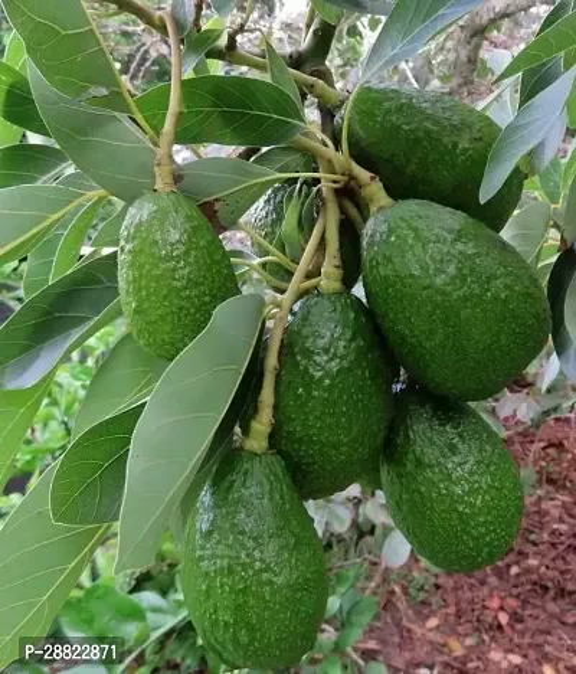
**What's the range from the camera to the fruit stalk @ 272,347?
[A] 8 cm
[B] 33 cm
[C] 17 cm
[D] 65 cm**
[D] 65 cm

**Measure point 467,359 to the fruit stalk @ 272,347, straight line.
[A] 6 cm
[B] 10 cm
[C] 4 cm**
[B] 10 cm

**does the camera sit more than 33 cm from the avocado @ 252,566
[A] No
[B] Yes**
[B] Yes

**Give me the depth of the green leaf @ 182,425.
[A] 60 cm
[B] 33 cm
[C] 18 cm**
[A] 60 cm

